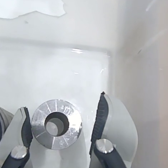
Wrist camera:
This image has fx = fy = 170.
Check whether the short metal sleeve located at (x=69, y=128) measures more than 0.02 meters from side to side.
Yes
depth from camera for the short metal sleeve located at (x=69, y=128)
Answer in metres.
Around 0.128 meters
